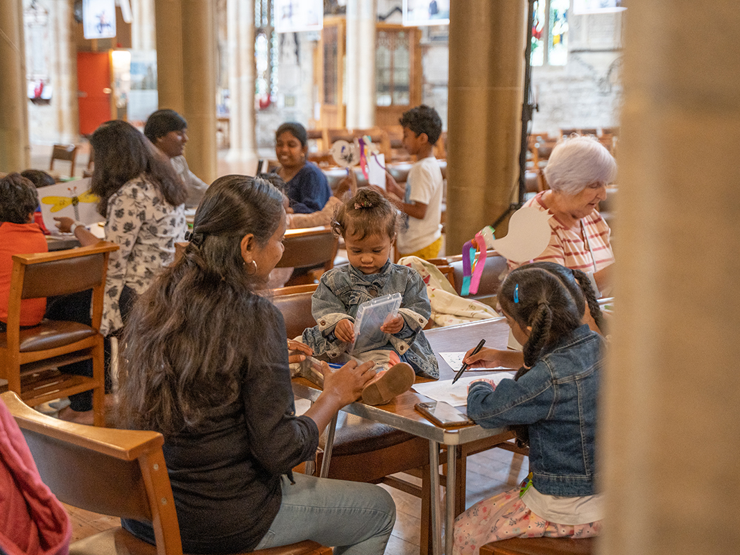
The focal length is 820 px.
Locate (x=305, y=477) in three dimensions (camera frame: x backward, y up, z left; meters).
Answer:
(-1.94, -0.47, 0.15)

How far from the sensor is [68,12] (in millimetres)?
18536

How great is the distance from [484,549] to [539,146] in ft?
32.9

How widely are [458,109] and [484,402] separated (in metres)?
4.50

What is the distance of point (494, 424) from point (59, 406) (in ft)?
9.60

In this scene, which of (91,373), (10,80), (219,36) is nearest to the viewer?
(91,373)

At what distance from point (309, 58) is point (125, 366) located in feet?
61.6

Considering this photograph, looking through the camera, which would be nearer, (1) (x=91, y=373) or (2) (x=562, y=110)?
(1) (x=91, y=373)

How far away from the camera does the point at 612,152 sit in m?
10.0

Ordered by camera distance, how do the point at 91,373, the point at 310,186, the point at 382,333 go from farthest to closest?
the point at 310,186
the point at 91,373
the point at 382,333

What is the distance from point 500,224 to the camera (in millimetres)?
6228

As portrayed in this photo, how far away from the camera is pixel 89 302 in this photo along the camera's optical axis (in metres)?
4.04

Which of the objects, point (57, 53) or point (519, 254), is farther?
point (57, 53)

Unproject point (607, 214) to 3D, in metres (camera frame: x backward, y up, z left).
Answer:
(-7.39, 0.57, -2.15)

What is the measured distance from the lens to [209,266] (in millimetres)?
1778

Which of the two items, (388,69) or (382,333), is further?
(388,69)

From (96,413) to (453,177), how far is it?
3.45 metres

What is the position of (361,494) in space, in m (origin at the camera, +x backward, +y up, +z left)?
(-1.96, -0.52, 0.02)

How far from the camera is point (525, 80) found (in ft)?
19.5

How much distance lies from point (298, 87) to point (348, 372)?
18.8 metres

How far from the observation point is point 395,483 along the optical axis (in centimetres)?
264

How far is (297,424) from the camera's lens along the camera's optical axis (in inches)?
69.3

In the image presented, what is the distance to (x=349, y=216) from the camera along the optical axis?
2.47 m
